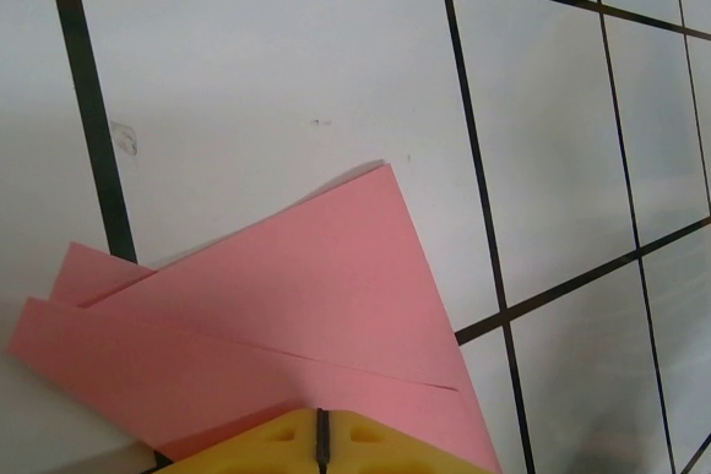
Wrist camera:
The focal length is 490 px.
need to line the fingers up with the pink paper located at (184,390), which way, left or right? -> Left, judging by the image.
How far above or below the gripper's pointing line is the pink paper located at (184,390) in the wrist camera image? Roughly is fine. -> Approximately 2 cm up.
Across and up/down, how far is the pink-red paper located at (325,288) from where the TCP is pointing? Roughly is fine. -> Roughly 0 cm right and 2 cm up.
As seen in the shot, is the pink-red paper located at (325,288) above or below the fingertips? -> In the shot, the pink-red paper located at (325,288) is above the fingertips.
